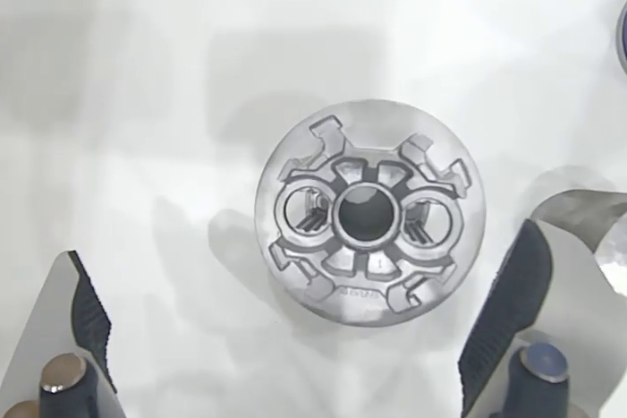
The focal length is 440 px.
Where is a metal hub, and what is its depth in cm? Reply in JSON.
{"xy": [368, 233], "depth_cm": 10.8}
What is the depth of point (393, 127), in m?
0.11
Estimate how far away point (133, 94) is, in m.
0.17
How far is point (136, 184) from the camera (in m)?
0.18
